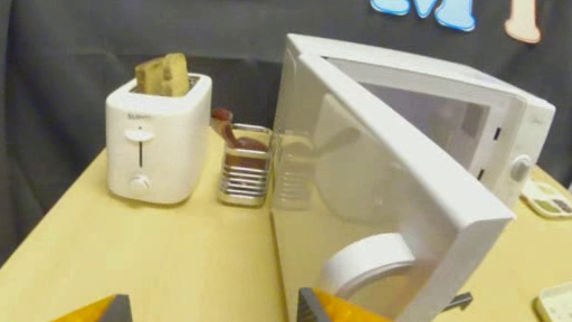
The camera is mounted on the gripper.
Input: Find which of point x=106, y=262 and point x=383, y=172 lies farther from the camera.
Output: Point x=106, y=262 is further.
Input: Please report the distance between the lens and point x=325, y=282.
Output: I'd estimate 169 mm.
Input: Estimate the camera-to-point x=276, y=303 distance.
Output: Approximately 378 mm.
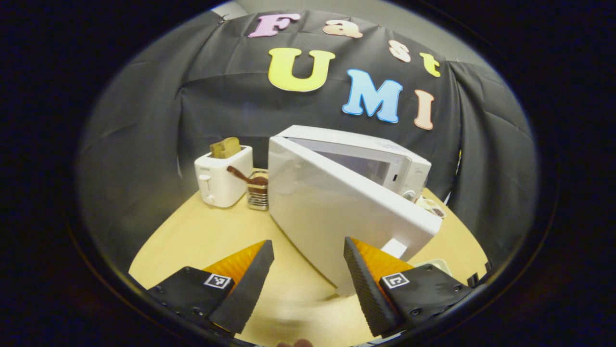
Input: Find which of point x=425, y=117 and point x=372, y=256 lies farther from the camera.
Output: Point x=425, y=117 is further.
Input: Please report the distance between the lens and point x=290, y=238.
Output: I'd estimate 355 mm.
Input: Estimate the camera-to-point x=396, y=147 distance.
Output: Approximately 445 mm.
